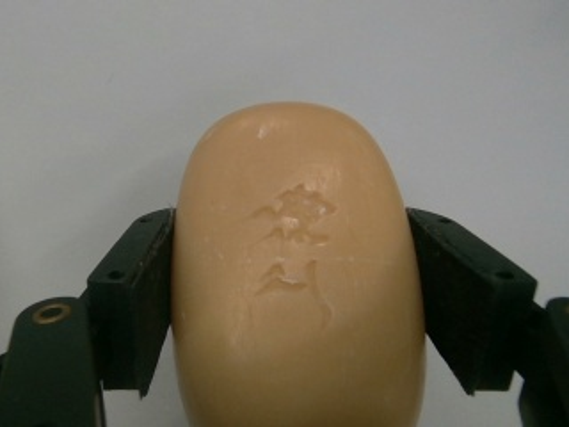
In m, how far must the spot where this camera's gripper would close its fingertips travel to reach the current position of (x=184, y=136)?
0.08

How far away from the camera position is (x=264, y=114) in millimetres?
91

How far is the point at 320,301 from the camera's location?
7.4 cm

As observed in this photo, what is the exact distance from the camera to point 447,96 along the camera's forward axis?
0.634ft

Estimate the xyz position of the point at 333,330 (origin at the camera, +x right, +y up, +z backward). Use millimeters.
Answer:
(9, -22, -72)

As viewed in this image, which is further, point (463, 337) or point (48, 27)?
point (48, 27)

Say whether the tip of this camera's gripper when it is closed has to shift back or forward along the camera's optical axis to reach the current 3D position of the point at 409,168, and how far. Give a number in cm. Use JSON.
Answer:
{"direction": "forward", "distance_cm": 5.9}

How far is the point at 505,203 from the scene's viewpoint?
169 mm

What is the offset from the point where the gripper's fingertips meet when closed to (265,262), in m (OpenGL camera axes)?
(-0.003, -0.002, 0.038)

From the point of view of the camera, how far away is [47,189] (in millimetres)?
154

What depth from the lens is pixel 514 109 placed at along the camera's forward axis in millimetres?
193

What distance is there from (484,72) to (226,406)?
20.3 centimetres

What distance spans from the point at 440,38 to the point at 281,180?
0.18m

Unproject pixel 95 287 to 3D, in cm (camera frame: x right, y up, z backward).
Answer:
(-3.3, -1.3, -6.3)

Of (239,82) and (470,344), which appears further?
(239,82)

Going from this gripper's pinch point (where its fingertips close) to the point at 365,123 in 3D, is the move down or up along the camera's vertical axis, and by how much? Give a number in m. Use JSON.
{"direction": "up", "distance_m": 0.049}

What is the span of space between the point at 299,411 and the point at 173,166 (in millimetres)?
122

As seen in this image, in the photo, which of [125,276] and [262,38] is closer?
[125,276]

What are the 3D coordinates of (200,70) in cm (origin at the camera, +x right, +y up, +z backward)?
(-4.3, 7.2, -19.0)

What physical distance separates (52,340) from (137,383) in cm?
1.9

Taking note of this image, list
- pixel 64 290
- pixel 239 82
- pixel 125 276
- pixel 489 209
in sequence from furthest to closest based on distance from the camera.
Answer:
pixel 239 82
pixel 489 209
pixel 64 290
pixel 125 276

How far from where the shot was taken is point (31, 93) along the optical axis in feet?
0.58

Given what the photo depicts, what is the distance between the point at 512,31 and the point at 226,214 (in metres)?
0.22

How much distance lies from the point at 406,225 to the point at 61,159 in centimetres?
14.7

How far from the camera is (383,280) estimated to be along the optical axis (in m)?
0.08

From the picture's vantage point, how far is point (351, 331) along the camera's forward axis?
0.07 metres

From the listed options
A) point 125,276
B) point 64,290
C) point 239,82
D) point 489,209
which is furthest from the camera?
point 239,82
